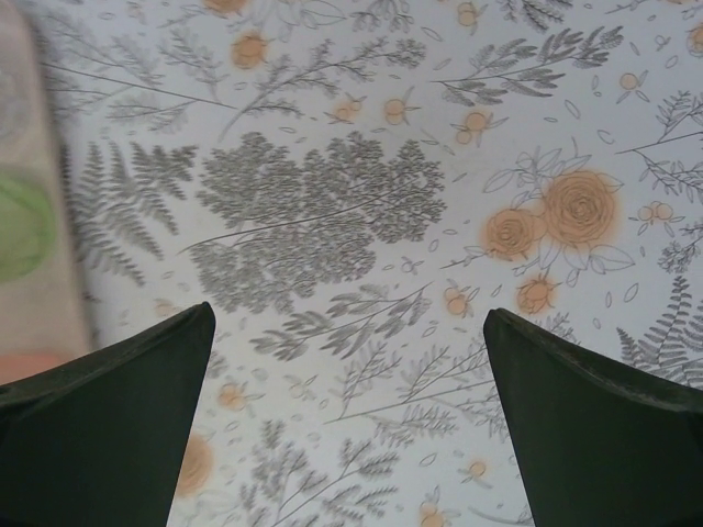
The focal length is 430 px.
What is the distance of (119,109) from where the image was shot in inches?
10.15

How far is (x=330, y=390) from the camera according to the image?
10.09 inches

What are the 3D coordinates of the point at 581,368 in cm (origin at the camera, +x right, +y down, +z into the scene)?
(4.8, 2.3, 9.1)

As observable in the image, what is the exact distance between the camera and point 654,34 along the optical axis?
244 millimetres

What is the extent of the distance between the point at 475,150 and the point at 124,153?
208 millimetres

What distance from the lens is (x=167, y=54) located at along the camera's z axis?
256mm

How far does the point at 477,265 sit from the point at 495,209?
0.034m

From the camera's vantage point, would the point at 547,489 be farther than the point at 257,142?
No

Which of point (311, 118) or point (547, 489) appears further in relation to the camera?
point (311, 118)

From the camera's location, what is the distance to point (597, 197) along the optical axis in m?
0.248

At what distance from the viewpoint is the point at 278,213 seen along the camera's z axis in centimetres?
25.5

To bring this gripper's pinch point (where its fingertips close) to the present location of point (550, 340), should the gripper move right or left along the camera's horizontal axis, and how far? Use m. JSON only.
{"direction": "right", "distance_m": 0.052}

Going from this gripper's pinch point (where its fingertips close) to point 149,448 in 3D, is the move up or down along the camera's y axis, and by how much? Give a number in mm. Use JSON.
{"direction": "down", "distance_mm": 26}

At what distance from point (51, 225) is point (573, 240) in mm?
312

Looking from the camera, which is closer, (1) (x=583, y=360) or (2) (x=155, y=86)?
(1) (x=583, y=360)

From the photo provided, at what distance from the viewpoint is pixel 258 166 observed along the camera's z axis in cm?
25.5

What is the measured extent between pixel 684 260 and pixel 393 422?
0.193 m

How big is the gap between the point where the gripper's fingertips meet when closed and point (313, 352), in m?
0.115

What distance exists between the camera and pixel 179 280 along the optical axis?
0.259m

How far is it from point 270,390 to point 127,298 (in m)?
0.103

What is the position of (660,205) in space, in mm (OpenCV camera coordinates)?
(177, -32, 246)

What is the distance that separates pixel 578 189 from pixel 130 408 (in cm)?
24.7

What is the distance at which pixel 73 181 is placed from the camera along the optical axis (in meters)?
0.260

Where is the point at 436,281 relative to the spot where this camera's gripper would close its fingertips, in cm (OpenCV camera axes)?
(5.0, -0.8, 10.3)

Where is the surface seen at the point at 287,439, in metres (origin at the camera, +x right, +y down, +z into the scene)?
(-0.040, 0.107, 0.258)
